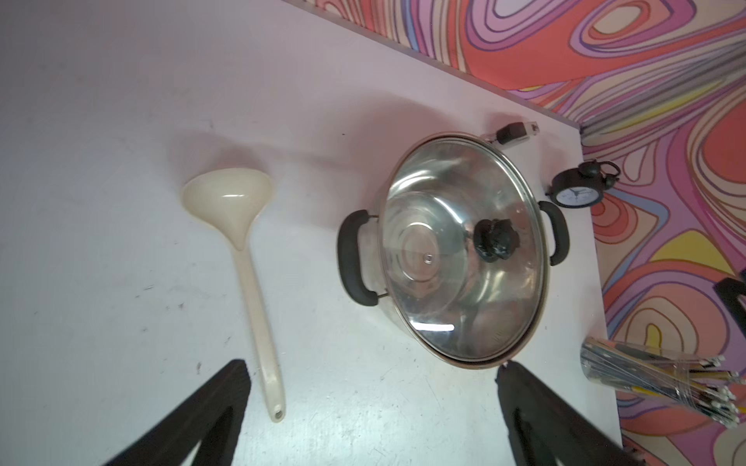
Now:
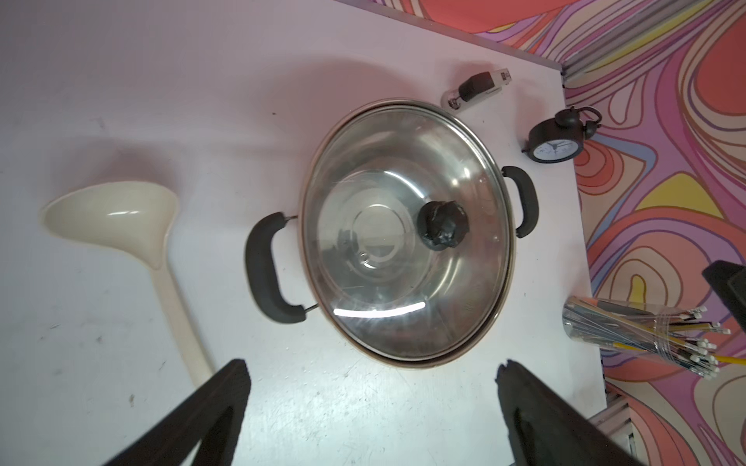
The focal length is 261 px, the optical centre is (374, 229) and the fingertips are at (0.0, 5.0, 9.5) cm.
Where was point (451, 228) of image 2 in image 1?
[506, 242]
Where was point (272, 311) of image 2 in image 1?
[355, 291]
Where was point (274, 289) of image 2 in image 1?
[358, 273]
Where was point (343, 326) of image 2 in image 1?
[405, 316]
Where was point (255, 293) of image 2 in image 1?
[343, 274]
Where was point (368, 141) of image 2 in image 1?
[426, 166]
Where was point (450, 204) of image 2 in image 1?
[505, 221]
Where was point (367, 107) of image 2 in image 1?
[435, 136]
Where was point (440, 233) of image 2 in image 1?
[496, 245]
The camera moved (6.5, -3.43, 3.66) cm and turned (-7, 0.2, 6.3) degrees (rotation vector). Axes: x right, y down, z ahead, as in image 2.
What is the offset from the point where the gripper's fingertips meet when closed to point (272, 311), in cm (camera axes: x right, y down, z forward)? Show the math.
In image 1: (355, 291)
Lens distortion: small
Corrected for the turn = (355, 291) rotated by (7, -0.2, -6.3) degrees = (360, 260)
Disparity in x = 360 − 272 = 88 px
Pixels from centre = 360 − 374 = -14 px
Depth = (focal length × move right − pixels from centre × move ahead) ÷ disparity = (261 × 6.5 − (-14) × 3.66) ÷ 88 = (1696.5 − (-51.24)) ÷ 88 = 1747.74 ÷ 88 = 19.9 cm
Right of the camera ≈ -7.8 cm
Down from the camera ≈ 5.9 cm
From the fingertips = (right, down, depth) − fingertips = (-7.8, 5.9, 19.9) − (0.0, 5.0, 9.5) = (-7.8, 0.9, 10.4) cm
Between the fingers? no
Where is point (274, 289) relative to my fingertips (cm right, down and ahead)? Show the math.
In image 1: (358, 273)
Lens distortion: small
Corrected for the turn = (358, 273) rotated by (7, -0.2, -6.3) degrees = (360, 242)
Disparity in x = 360 − 274 = 86 px
Pixels from centre = 360 − 374 = -14 px
Depth = (focal length × move right − pixels from centre × move ahead) ÷ disparity = (261 × 6.5 − (-14) × 3.66) ÷ 86 = (1696.5 − (-51.24)) ÷ 86 = 1747.74 ÷ 86 = 20.3 cm
Right of the camera ≈ -7.8 cm
Down from the camera ≈ 4.4 cm
From the fingertips = (right, down, depth) − fingertips = (-7.8, 4.4, 20.3) − (0.0, 5.0, 9.5) = (-7.8, -0.6, 10.8) cm
Between the fingers? no
